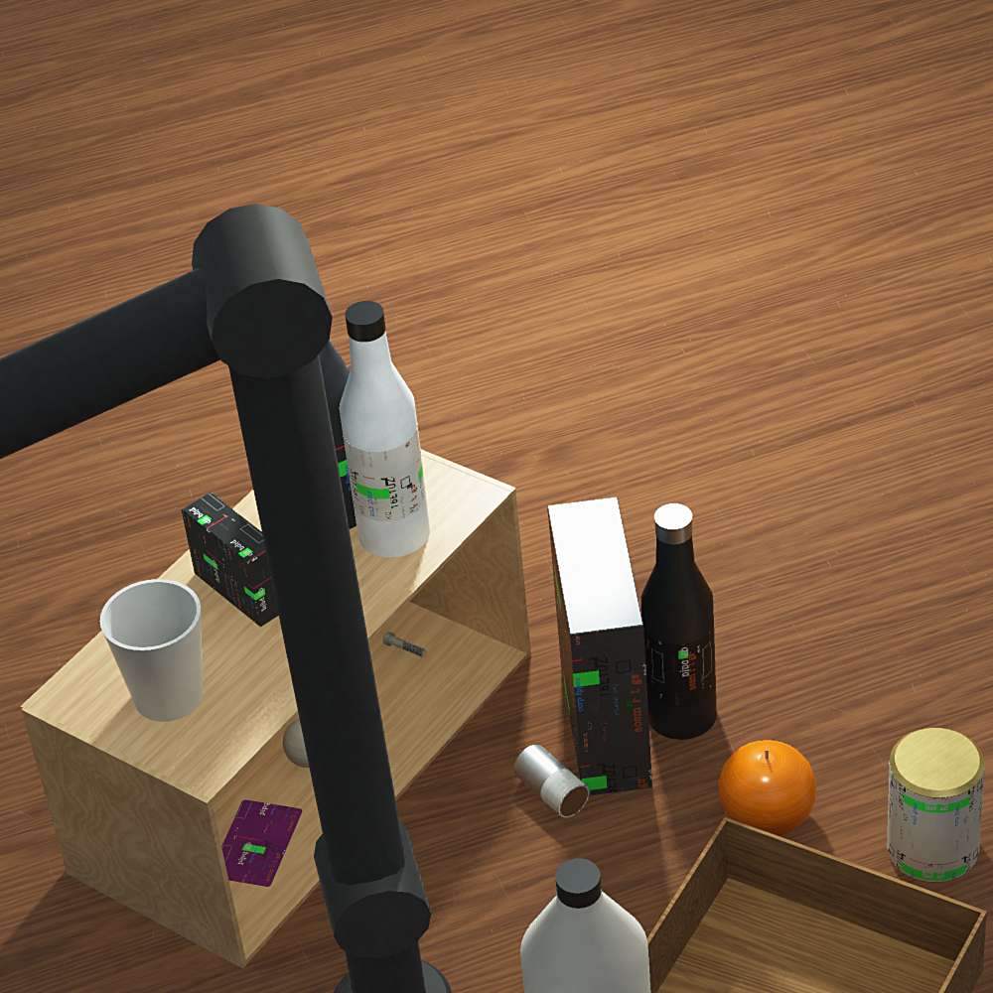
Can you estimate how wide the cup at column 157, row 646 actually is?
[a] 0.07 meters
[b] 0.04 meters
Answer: a
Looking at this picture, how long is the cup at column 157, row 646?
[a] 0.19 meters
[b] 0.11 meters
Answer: b
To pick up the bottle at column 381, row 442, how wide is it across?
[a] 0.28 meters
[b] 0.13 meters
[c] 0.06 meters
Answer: c
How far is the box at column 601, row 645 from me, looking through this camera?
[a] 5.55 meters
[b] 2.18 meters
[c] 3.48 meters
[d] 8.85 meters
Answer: b
